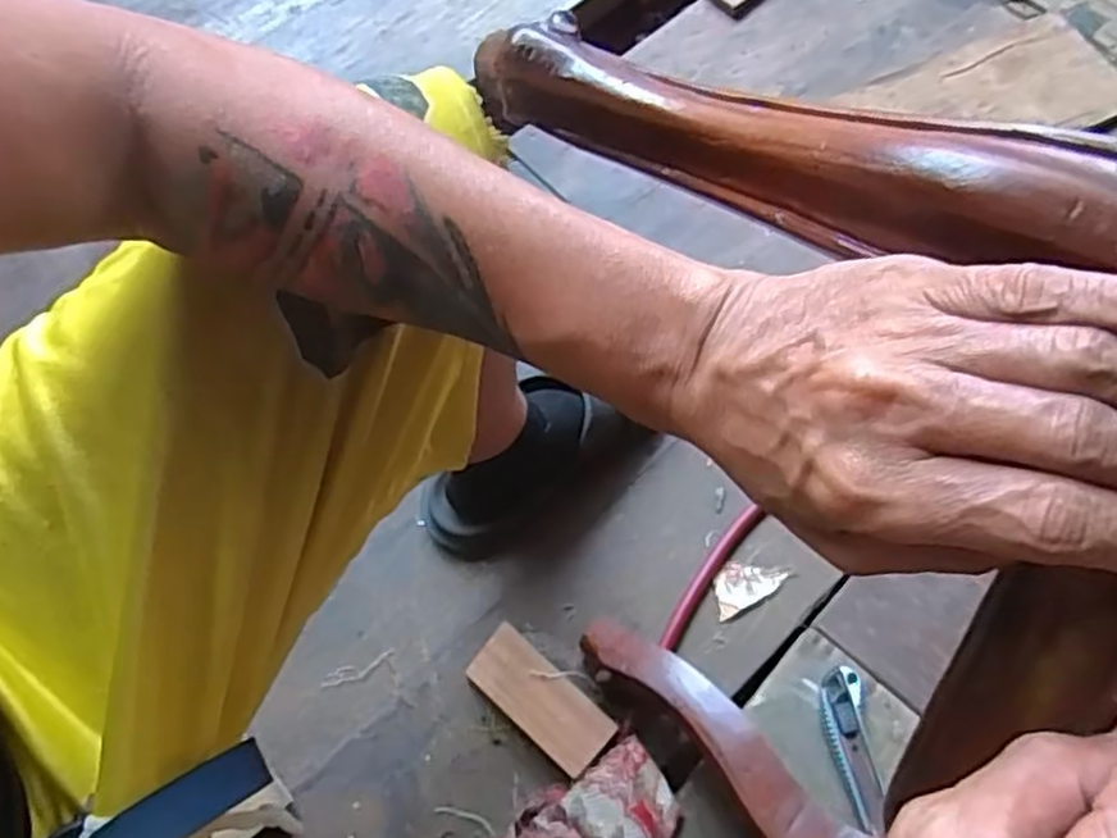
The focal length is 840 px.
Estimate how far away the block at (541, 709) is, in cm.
71.2
